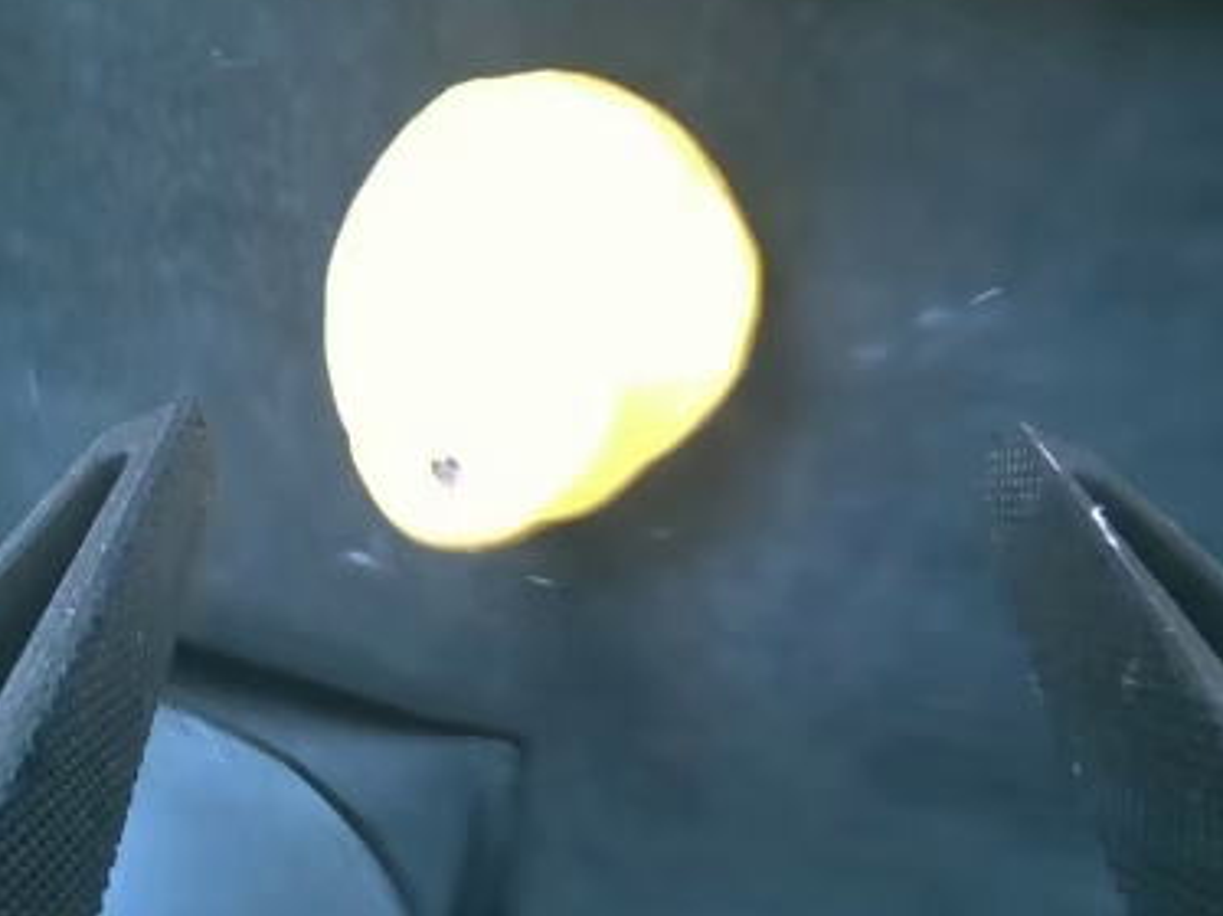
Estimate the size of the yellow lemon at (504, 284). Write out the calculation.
Actual size ≈ 6.1 cm
Edges: (389, 144), (651, 462)
Size in pixels = √((651 - 389)² + (462 - 144)²) = 412 px
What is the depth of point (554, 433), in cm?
13.0
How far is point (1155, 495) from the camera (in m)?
0.20
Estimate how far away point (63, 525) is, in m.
0.11
